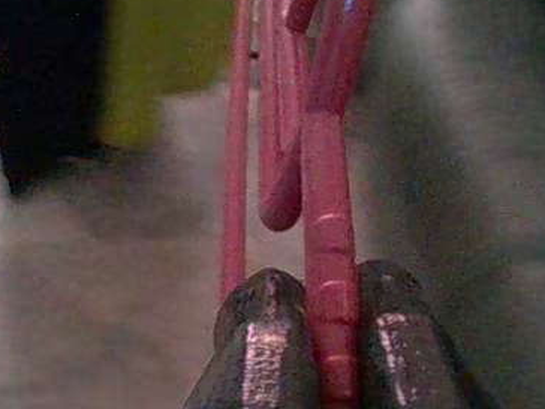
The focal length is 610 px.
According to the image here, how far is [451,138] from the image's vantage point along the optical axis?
2.547ft

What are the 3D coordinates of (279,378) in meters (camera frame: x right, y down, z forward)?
(0.001, 0.019, 0.064)

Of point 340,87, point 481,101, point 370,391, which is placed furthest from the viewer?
point 481,101

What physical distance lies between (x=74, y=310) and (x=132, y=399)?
0.162 metres

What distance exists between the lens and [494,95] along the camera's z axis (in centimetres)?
78.1

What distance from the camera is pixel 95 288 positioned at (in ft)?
2.935

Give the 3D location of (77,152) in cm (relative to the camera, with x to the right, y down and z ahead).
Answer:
(-31.9, -8.4, 98.4)

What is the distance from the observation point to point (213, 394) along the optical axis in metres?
0.064

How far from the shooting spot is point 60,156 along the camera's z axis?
97.0 cm

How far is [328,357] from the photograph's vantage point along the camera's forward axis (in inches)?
2.90

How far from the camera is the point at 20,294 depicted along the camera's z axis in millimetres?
865

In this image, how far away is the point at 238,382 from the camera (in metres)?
0.064

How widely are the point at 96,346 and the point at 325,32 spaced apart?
82.1cm

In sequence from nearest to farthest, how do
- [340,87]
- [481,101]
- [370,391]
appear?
[370,391] → [340,87] → [481,101]

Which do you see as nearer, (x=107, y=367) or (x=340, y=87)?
(x=340, y=87)

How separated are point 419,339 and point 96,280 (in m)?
0.885

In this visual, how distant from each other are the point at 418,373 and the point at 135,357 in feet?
2.701

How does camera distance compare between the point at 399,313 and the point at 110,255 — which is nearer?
the point at 399,313

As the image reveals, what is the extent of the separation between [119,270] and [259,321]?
88.6 cm

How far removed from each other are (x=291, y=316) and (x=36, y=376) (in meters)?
0.823

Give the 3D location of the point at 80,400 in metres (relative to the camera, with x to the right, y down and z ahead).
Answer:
(-0.260, 0.264, 0.788)

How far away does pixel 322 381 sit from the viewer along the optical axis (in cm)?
7.2

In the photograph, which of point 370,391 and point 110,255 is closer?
point 370,391
